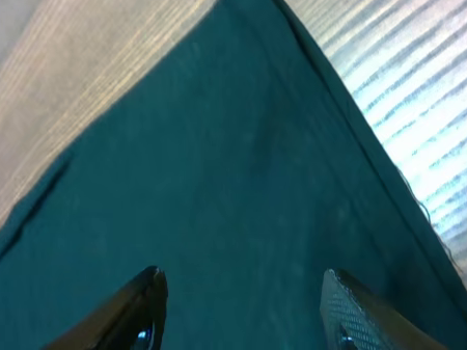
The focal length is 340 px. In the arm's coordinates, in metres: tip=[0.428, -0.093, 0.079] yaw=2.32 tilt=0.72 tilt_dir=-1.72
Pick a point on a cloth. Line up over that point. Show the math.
Cloth: at (228, 183)
Where the gripper would land: (325, 248)
Error right in the image ≈ -0.058 m
Error up in the image ≈ 0.033 m
Image right, in the arm's axes = (cos(yaw), sin(yaw)) = (cos(2.32), sin(2.32)) = (-0.681, 0.732)
Image up, in the arm's axes = (-sin(yaw), cos(yaw)) = (-0.732, -0.681)
Move = error right × image right + error up × image up = -0.058 × (-0.681, 0.732) + 0.033 × (-0.732, -0.681) = (0.015, -0.065) m
New position = tip + move = (0.428, -0.093) + (0.015, -0.065) = (0.443, -0.158) m
Distance to move = √(0.015² + (-0.065)²) = 0.067 m
Lined up before the move (within 0.02 m)? 0.067 ≥ 0.02, so no
